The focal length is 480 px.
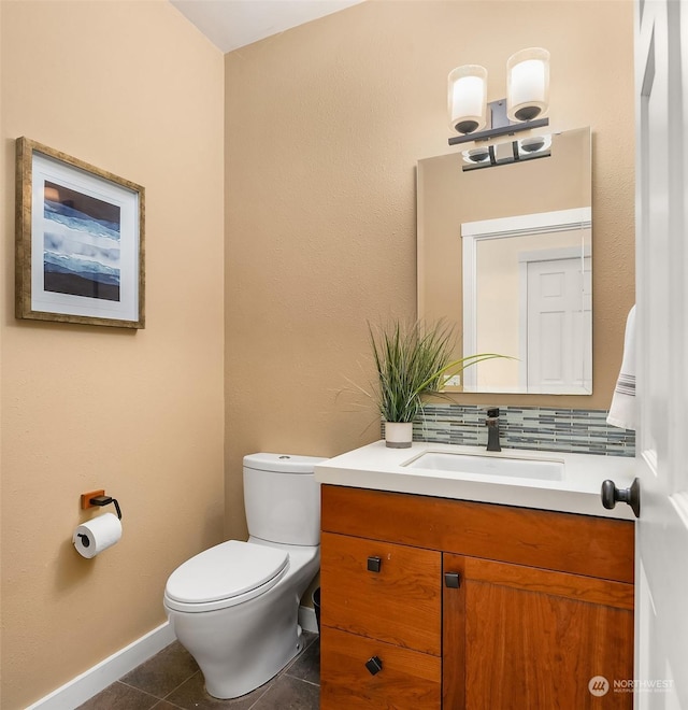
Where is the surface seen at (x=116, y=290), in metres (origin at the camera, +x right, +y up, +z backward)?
(-0.86, 0.24, -1.82)

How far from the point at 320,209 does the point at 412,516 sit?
4.60ft

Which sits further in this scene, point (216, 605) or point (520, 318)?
point (520, 318)

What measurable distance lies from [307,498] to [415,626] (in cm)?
75

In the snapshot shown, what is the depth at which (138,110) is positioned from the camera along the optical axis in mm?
1930

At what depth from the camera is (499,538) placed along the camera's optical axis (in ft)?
4.05

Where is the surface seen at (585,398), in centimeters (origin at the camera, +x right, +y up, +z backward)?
(85, -15, -168)

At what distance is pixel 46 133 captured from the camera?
159 centimetres

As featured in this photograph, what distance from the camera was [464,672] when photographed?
1.27m

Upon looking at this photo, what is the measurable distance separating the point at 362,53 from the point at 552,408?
1.67 meters

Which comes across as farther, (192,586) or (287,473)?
(287,473)

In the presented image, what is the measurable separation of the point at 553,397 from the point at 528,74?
112 cm

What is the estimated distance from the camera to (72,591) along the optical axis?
1.66 m

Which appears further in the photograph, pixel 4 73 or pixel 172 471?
pixel 172 471

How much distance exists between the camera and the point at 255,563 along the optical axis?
5.57 ft

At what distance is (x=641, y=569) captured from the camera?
84 centimetres

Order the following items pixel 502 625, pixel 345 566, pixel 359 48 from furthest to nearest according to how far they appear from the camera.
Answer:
1. pixel 359 48
2. pixel 345 566
3. pixel 502 625

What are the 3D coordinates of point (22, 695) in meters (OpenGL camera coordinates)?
(-1.00, -1.06, -1.49)

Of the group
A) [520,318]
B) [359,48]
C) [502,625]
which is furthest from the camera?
[359,48]

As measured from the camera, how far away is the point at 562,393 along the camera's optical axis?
170 centimetres

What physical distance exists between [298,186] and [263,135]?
13.4 inches

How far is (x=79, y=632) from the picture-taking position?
1.67m

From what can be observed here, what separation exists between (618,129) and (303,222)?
1262 mm
